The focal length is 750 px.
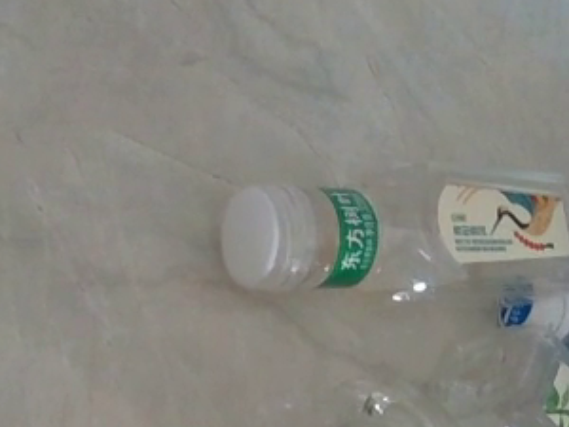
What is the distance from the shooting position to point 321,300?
0.33 m

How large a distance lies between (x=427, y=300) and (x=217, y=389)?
0.13m

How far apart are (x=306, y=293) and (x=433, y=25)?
180 mm

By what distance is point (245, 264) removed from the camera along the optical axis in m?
0.28

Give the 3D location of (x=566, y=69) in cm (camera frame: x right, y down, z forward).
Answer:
(16.7, -8.5, 48.7)

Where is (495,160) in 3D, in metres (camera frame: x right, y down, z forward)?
(0.112, -0.027, 0.427)

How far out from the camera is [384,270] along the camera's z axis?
30.2 cm

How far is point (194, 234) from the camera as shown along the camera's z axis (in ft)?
1.00

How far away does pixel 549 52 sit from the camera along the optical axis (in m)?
0.48

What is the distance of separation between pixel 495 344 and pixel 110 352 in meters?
0.18

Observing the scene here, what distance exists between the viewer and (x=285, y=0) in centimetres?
36.9

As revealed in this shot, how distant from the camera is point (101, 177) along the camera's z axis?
0.940ft

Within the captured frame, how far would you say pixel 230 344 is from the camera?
0.30 m

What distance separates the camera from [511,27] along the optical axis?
0.47 metres

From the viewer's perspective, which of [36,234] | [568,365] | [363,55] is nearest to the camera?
[36,234]

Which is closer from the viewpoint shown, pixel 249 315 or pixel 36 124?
pixel 36 124

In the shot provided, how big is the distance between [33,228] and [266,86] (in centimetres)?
13.2

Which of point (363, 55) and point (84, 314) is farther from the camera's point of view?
point (363, 55)

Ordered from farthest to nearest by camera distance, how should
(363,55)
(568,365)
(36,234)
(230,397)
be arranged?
(363,55)
(568,365)
(230,397)
(36,234)

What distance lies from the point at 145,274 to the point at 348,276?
0.257 ft

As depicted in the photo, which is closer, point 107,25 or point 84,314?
point 84,314

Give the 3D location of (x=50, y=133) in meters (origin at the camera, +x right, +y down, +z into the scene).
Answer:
(-0.089, -0.031, 0.279)

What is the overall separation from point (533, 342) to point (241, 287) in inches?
5.06
